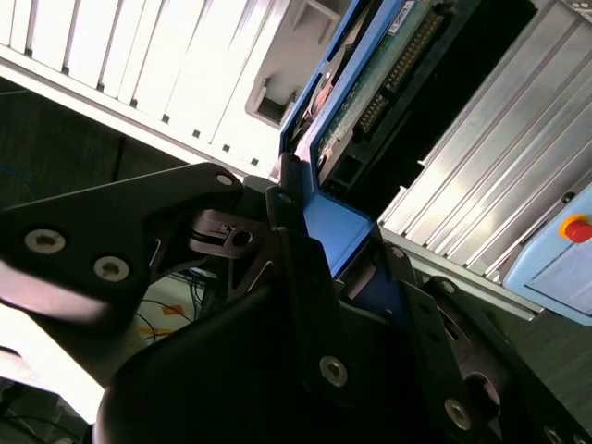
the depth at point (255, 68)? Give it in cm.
Somewhere near 41.2 centimeters.
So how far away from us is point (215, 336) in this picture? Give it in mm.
69 millimeters from the camera.
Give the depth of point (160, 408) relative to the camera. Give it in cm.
Its depth is about 5.4 centimeters.
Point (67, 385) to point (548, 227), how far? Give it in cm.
That's roughly 55.4 centimeters.
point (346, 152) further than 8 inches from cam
No.
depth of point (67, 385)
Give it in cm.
6.7 centimeters, roughly.
